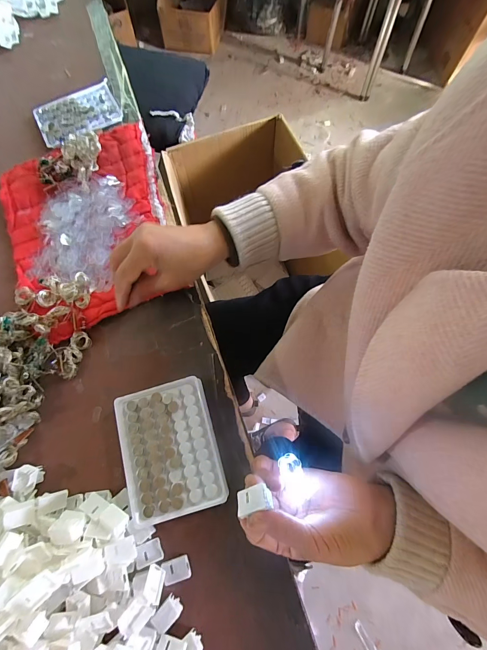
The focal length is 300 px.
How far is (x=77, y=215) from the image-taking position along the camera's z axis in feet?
1.418

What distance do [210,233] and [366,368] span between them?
0.213 m

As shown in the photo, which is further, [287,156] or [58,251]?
[287,156]

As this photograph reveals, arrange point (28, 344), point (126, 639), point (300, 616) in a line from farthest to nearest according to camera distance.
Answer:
point (28, 344) > point (300, 616) > point (126, 639)

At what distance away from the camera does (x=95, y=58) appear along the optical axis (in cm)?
55.4

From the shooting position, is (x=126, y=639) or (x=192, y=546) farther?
(x=192, y=546)

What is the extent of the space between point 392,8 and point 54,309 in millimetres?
1713

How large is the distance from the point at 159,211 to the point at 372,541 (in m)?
0.446

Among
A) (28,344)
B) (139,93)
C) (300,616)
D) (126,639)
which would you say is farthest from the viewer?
(139,93)

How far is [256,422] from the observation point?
1.021 m

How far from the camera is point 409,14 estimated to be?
4.497ft

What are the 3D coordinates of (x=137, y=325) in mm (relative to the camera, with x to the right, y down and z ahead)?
(-139, 2, 388)

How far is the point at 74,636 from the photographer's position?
239 mm

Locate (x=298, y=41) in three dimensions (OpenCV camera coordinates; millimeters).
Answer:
(279, -1473, 1657)

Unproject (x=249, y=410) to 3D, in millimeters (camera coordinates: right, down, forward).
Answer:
(15, 246, 857)

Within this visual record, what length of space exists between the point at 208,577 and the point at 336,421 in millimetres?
217

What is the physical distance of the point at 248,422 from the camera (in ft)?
3.350

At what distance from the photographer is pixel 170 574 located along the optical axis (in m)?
0.291

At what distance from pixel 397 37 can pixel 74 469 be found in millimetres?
2017

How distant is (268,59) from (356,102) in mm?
536

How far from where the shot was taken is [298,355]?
42.9 cm

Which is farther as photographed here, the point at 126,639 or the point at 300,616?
the point at 300,616

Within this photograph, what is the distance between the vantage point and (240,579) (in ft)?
0.965
